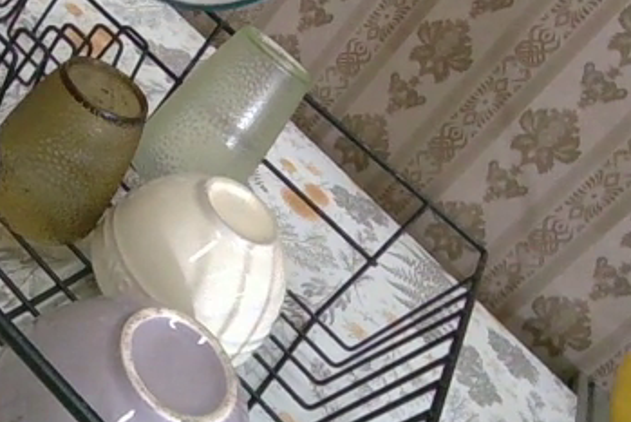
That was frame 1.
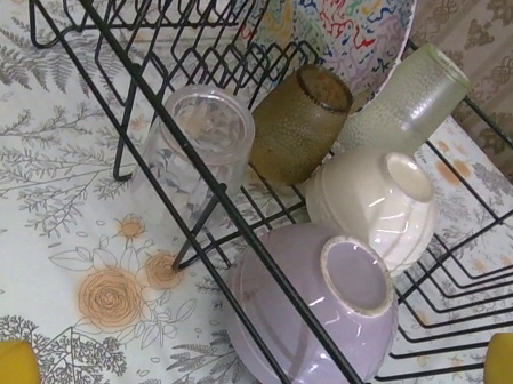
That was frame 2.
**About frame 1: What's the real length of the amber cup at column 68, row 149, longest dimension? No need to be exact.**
Approx. 4 in.

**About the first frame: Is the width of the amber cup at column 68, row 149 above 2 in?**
Yes.

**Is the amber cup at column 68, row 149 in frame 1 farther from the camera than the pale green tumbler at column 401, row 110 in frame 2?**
No.

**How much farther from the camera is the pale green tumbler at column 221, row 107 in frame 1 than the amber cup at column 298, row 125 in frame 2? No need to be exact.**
4 in.

